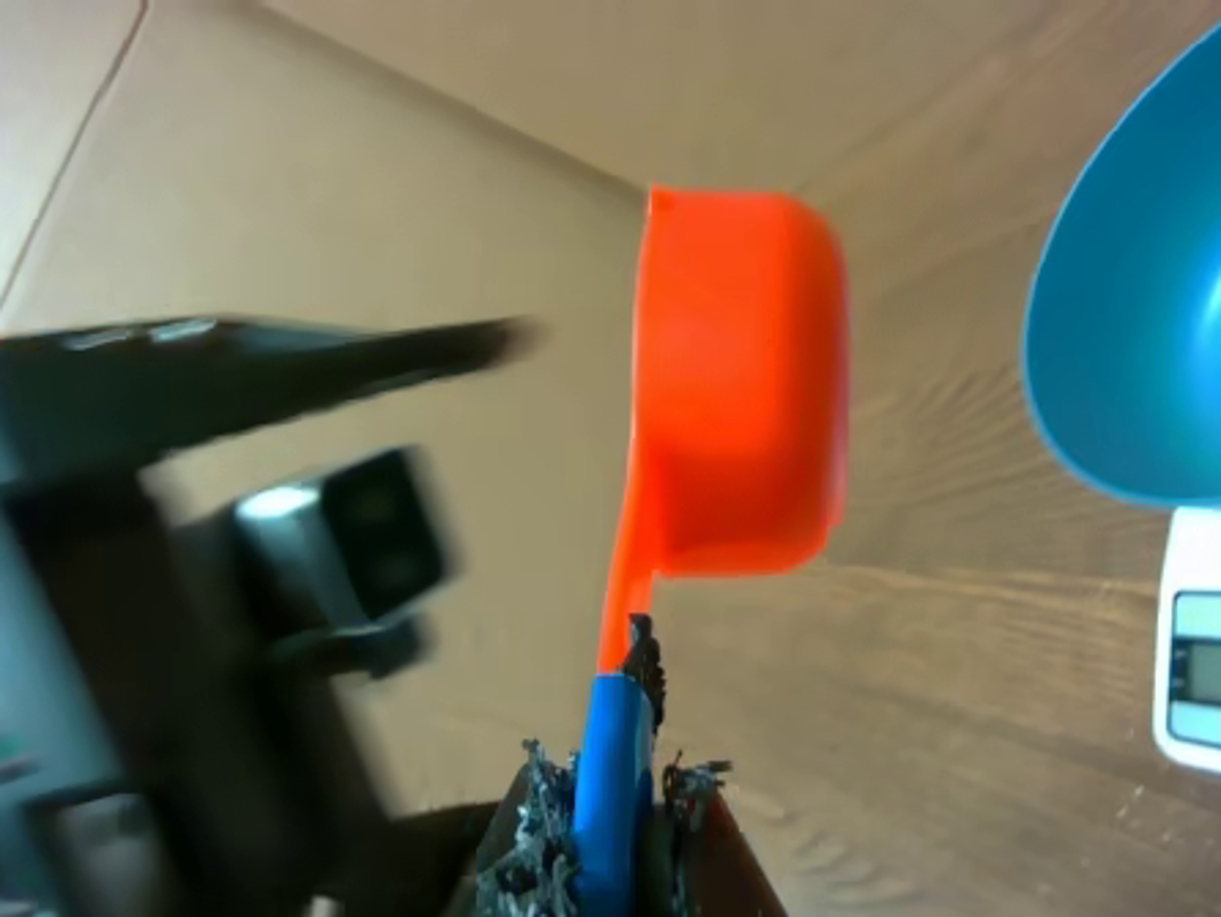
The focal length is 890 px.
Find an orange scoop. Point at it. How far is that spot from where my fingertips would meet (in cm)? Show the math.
Where the fingertips would meet: pixel (641, 814), depth ≈ 9.5 cm
Orange scoop: pixel (735, 496), depth ≈ 11.1 cm
Forward = object depth - fingertip depth = 11.1 - 9.5 = 1.6 cm
Right of the fingertips ≈ 1.2 cm
Down from the fingertips ≈ -3.4 cm
Total distance = √(forward² + right² + down²) = √(1.6² + 1.2² + (-3.4)²) = 3.9 cm
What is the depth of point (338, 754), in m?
0.201
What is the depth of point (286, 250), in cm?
92.8
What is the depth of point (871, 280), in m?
0.684
